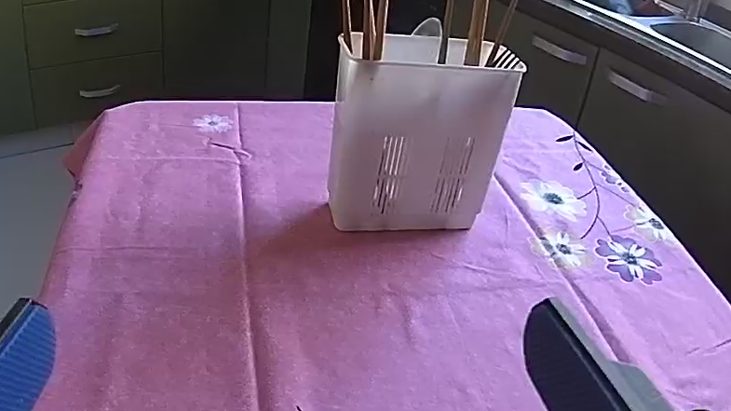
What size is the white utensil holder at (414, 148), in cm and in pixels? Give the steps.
Physical size ≈ 16.3 cm
Edges: (418, 229), (433, 38)
Apparent size = √((433 - 418)² + (229 - 38)²) = 192 px
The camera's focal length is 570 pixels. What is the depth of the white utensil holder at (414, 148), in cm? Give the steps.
Distance from the camera = focal length × physical size / apparent size = 570 × 16.3 / 192 = 48.4 cm
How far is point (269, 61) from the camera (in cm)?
213.7
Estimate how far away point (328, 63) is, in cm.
177.3
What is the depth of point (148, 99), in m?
2.000
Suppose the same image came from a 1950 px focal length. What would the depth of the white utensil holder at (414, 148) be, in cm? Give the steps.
Distance from the camera = focal length × physical size / apparent size = 1950 × 16.3 / 192 = 165.5 cm
